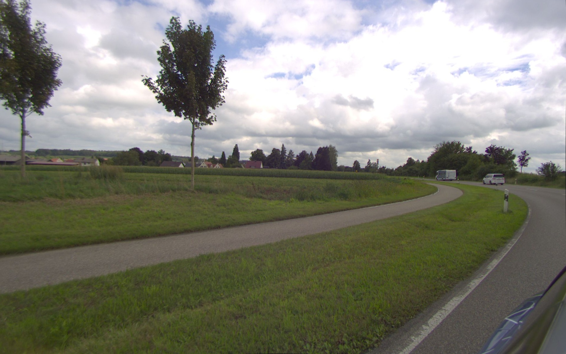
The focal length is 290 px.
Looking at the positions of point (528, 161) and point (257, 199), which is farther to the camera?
point (528, 161)

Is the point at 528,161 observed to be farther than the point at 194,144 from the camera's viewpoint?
Yes

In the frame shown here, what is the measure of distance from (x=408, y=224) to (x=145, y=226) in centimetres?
799

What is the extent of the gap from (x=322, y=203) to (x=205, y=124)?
6.72 m

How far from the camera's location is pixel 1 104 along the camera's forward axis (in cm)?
1236

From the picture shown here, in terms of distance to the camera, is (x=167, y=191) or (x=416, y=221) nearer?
(x=416, y=221)

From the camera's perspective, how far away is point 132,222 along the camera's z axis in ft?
26.7

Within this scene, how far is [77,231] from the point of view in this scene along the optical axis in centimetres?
710

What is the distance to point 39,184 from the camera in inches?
449

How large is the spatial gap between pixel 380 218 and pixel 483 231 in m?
3.13

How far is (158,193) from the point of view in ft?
38.0

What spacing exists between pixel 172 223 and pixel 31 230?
3.13 metres

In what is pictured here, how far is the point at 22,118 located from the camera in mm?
12589

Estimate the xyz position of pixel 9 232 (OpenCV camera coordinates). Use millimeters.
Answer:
(-6007, 1264, 6519)

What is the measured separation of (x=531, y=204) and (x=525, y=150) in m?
65.5

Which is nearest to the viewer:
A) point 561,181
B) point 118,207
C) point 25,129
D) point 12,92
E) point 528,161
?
point 118,207

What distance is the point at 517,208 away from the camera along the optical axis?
43.7 feet

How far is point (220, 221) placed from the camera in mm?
9204

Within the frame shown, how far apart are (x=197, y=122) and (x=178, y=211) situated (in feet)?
15.7

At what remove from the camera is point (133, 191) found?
1146cm

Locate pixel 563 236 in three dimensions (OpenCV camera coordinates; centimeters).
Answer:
(724, 154, 745)

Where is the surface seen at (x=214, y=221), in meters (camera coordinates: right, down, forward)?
(-2.01, 1.41, 9.02)

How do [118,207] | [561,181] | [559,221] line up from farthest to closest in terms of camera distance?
[561,181] → [559,221] → [118,207]
